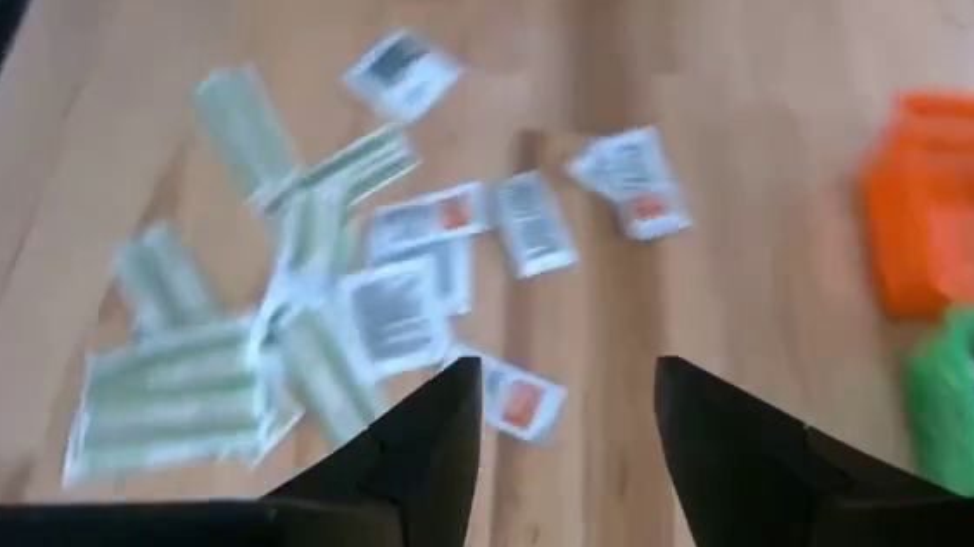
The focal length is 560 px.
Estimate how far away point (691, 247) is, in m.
0.314
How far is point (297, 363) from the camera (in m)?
0.281
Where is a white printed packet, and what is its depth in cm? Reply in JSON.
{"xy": [403, 75], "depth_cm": 34.5}
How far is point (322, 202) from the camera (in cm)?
31.3
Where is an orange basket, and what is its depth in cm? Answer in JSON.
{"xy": [967, 168], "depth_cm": 32.1}
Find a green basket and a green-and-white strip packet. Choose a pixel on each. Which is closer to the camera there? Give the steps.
Green basket: at (955, 447), depth ≈ 24.7 cm
Green-and-white strip packet: at (173, 301), depth ≈ 29.0 cm
Depths: 24.7 < 29.0
Answer: green basket
